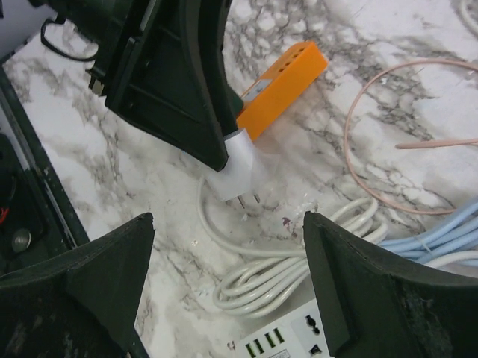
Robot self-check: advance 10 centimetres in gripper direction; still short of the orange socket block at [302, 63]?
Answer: yes
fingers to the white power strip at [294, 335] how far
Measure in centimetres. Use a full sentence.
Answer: From the end effector fingertips to the white power strip at [294, 335] it is 16.1 centimetres.
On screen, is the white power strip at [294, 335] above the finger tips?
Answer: No.
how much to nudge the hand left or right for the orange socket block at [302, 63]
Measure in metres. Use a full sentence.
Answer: The side offset from the fingertips to the orange socket block at [302, 63] works out to 0.072 metres to the right.
